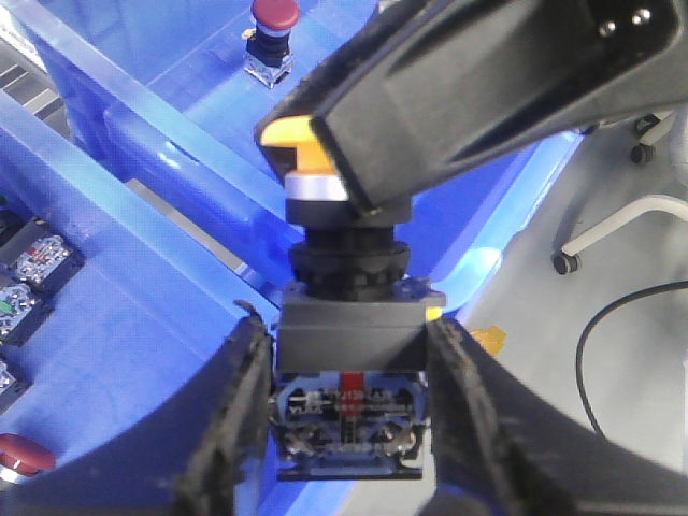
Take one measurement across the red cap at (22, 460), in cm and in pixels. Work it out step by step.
Actual span: about 2.0 cm
Edge pixels: (17, 471), (32, 441)
Apparent span = sqrt((32 - 17)^2 + (471 - 441)^2) = 34 px
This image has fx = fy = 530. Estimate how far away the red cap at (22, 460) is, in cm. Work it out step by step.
Distance = focal length * actual span / apparent span = 530 * 2.0 / 34 = 31.2 cm
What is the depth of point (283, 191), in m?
0.260
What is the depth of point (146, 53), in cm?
43.8
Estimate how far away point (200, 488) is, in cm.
6.4
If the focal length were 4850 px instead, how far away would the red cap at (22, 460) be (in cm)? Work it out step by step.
Distance = focal length * actual span / apparent span = 4850 * 2.0 / 34 = 285.3 cm
